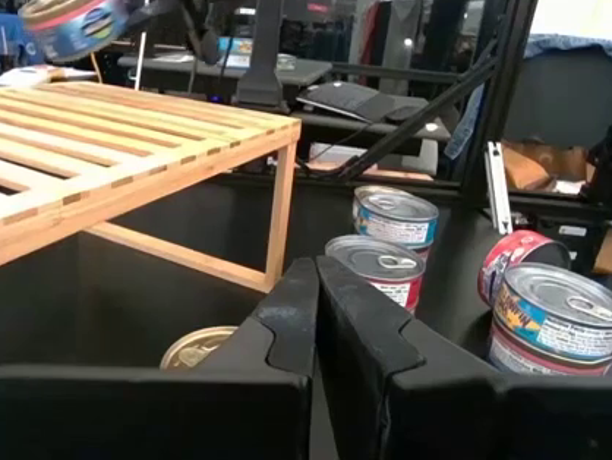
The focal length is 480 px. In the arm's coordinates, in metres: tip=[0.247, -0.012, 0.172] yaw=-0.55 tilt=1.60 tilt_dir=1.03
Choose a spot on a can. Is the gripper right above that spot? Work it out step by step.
Can: at (81, 13)
Spot straight below the gripper: below the image
Error right in the image ≈ -0.173 m
Error up in the image ≈ 0.319 m
Image right, in the arm's axes = (cos(yaw), sin(yaw)) = (cos(-0.55), sin(-0.55)) = (0.853, -0.523)
Image up, in the arm's axes = (-sin(yaw), cos(yaw)) = (0.523, 0.853)
Move = error right · image right + error up · image up = -0.173 · (0.853, -0.523) + 0.319 · (0.523, 0.853) = (0.019, 0.363) m
Target = tip + move = (0.247, -0.012) + (0.019, 0.363) = (0.266, 0.351) m
Distance to move = √(0.019² + 0.363²) = 0.363 m
Lined up (within 0.02 m)? 0.363 ≥ 0.02, so no
